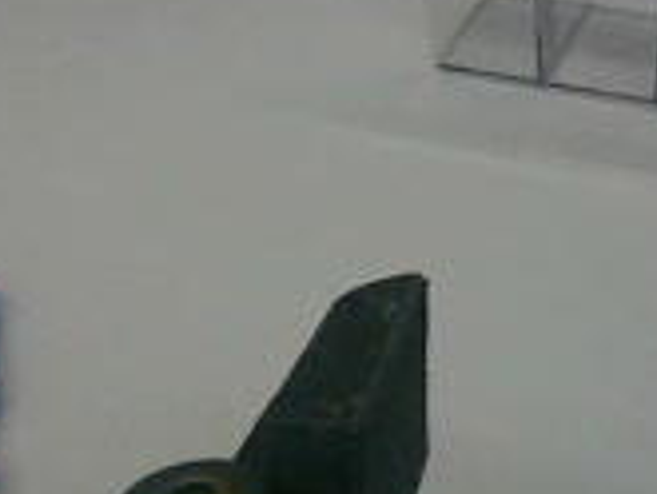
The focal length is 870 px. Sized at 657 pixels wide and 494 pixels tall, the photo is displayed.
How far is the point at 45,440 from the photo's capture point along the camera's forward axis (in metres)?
0.231

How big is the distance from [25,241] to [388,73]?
0.438ft

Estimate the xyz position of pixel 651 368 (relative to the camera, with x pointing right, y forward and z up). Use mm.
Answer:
(80, 204, -30)

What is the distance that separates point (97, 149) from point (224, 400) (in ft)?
0.426

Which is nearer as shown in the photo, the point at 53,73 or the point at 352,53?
the point at 352,53

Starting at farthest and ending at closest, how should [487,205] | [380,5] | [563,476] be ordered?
[380,5] > [487,205] > [563,476]

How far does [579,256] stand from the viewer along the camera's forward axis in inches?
9.39

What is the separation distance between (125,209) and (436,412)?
133 millimetres

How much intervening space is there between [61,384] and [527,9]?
0.598 feet

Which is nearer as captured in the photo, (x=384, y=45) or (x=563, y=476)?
(x=563, y=476)

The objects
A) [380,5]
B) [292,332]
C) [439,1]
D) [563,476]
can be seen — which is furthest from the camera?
[380,5]

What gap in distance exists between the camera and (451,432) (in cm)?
20.5

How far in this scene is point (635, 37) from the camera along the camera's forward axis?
0.887 ft

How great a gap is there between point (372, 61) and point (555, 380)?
16.7 cm

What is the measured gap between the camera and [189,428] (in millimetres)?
224

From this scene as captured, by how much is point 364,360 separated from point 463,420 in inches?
5.12

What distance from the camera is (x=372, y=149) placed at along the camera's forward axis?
294 millimetres

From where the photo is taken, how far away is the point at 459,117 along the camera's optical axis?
0.299 metres

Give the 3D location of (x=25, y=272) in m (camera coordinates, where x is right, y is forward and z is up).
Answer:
(-0.086, 0.281, -0.008)

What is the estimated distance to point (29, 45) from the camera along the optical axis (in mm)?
388

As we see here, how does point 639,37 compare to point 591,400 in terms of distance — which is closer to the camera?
point 591,400

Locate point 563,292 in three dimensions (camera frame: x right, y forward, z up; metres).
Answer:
(0.064, 0.230, -0.012)

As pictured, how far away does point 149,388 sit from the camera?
9.33 inches
